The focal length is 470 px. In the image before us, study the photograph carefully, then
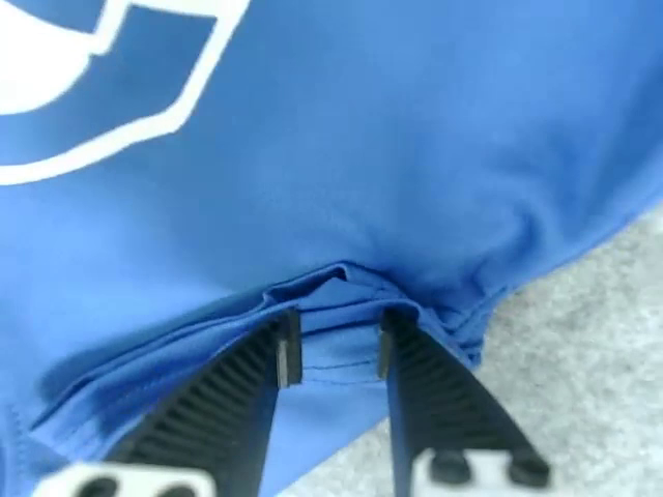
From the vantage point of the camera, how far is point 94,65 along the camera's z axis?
10.5 cm

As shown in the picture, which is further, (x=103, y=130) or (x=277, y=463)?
(x=277, y=463)

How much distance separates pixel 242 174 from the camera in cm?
11.8

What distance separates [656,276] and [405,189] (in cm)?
8.3

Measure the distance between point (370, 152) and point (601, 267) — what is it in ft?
0.255

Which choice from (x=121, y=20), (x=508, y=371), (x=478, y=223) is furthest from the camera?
(x=508, y=371)

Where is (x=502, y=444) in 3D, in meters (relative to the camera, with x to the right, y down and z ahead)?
(0.031, 0.034, 0.083)

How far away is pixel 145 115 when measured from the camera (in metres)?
0.110

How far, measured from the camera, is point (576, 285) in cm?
14.0

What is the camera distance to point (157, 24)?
3.99 inches

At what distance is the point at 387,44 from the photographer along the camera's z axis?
0.345ft

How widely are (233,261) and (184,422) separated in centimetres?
4.8

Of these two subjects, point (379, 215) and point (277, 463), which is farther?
point (277, 463)

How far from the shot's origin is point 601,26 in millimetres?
106

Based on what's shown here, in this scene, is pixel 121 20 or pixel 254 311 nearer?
pixel 121 20

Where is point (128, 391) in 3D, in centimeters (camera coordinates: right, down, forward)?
(-6.0, 4.3, 14.2)

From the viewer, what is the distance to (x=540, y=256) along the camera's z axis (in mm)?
126

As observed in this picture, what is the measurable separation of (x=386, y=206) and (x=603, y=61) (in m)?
0.060

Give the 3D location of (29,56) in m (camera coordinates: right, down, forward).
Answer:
(-0.066, -0.043, 0.103)

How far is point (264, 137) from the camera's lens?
0.114m

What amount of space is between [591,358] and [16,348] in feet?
0.578

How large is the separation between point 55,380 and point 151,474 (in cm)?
8.8

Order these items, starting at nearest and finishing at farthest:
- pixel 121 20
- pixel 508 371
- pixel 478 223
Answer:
pixel 121 20 < pixel 478 223 < pixel 508 371
